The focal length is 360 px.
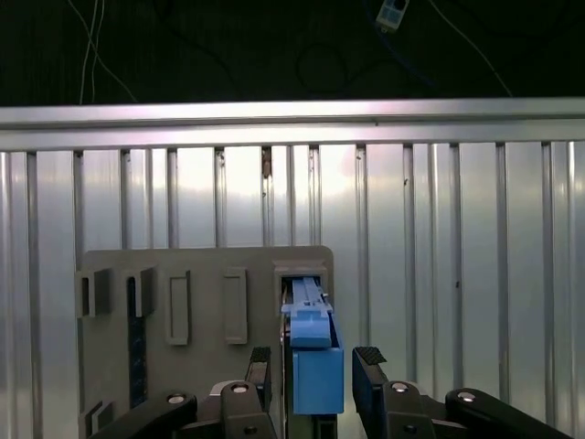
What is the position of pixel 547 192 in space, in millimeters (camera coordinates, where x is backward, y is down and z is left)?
(-306, -26, -220)

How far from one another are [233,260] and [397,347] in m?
0.155

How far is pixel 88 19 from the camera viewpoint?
111.8cm

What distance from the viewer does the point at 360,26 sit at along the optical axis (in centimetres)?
110.6

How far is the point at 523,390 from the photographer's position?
0.304 m

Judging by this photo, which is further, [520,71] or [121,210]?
[520,71]

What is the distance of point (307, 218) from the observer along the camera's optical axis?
1.000 feet

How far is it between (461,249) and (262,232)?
16.9cm

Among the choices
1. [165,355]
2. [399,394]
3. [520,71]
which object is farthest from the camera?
[520,71]

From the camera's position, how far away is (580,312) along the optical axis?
11.97 inches

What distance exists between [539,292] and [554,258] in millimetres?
31

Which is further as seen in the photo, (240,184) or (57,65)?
(57,65)

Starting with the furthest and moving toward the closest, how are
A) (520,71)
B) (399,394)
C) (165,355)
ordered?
(520,71)
(165,355)
(399,394)

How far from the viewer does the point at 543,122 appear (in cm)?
30.4

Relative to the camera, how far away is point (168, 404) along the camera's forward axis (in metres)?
0.104

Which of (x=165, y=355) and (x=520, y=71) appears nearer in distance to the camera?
(x=165, y=355)

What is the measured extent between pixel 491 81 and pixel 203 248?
1.159 metres

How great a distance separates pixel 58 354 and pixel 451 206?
13.96 inches

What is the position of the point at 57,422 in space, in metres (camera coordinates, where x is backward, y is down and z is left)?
(-0.303, 0.169, 0.197)

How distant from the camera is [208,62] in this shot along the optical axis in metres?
1.110

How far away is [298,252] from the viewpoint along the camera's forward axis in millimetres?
297

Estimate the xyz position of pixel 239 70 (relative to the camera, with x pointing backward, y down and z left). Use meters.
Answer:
(-1.110, -0.468, 0.157)

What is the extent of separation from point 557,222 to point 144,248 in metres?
0.350
